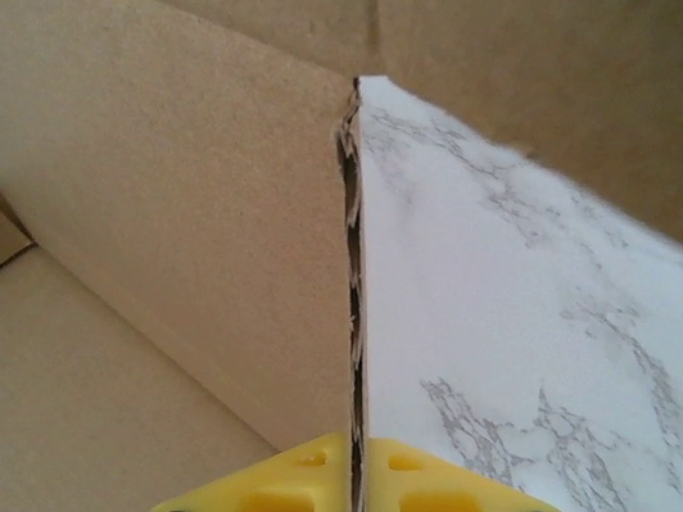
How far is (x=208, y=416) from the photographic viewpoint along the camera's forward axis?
243 mm

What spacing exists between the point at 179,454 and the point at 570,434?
181mm

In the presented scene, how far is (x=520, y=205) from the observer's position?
31.0 cm

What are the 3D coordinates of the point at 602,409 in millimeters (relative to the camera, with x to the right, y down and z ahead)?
(123, 72, 231)

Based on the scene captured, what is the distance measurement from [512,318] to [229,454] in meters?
0.16

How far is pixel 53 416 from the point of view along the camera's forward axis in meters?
0.25

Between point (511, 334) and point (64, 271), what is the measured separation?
25.7 centimetres

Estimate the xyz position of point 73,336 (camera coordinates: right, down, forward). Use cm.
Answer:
(-14.4, 4.4, 27.4)

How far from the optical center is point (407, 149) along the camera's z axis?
1.148ft

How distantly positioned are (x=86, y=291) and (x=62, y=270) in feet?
0.08

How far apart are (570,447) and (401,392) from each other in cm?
8.1

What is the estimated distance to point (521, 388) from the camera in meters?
0.24

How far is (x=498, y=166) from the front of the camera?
332mm

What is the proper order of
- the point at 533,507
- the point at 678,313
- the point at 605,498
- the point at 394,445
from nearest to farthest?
1. the point at 533,507
2. the point at 394,445
3. the point at 605,498
4. the point at 678,313

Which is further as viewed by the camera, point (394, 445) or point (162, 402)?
point (162, 402)

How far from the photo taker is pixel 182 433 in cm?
23.9

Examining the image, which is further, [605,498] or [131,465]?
[131,465]

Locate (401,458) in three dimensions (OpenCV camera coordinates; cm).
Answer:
(1.0, 3.3, 8.0)

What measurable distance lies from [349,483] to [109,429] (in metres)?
0.21

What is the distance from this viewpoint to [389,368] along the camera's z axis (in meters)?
0.26

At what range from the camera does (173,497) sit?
0.22 meters

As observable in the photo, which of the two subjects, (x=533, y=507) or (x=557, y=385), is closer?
(x=533, y=507)

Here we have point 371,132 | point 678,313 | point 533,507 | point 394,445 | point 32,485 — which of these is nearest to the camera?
point 533,507
